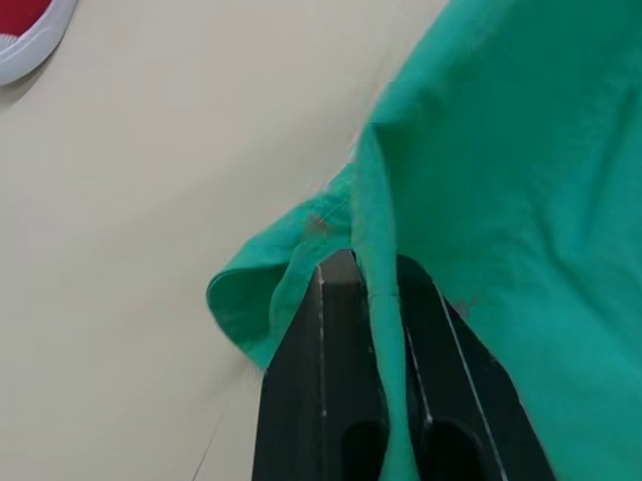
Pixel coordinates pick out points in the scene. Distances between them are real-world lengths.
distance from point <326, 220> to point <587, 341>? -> Around 5.8 centimetres
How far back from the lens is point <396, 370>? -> Around 6.3 centimetres
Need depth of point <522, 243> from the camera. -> Around 10.7 centimetres
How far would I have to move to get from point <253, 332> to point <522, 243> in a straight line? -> Around 7.4 centimetres
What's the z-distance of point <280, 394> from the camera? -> Around 6.0 centimetres
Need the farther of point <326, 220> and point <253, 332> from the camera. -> Point <253, 332>
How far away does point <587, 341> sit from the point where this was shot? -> Around 9.9 centimetres
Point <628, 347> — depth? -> Around 9.7 centimetres
